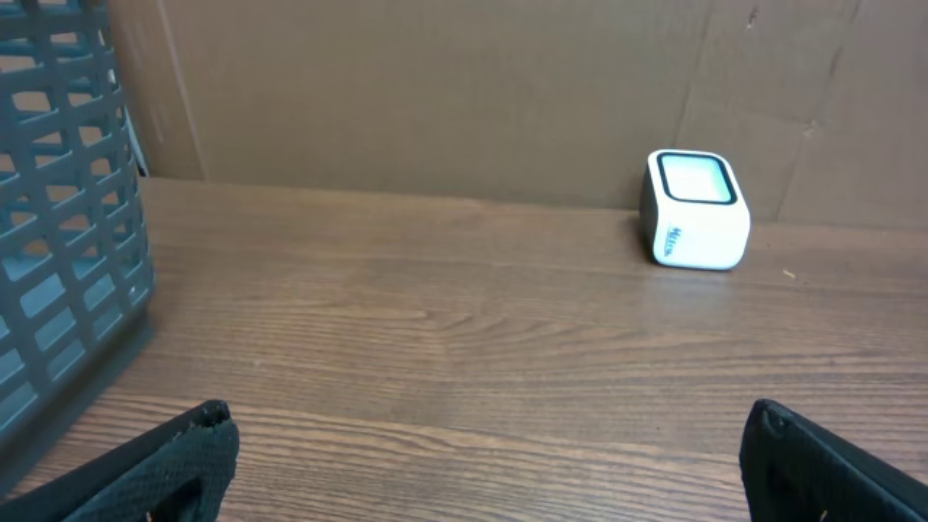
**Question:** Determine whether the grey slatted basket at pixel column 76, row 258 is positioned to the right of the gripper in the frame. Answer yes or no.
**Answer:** No.

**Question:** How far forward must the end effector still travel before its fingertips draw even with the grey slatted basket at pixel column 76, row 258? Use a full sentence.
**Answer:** Along the gripper's pointing direction, the grey slatted basket at pixel column 76, row 258 lies ahead of the fingertips by 17.1 centimetres.

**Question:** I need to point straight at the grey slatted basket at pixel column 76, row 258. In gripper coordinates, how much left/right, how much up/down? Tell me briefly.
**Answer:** Shift 22.6 centimetres to the left and 4.5 centimetres down.

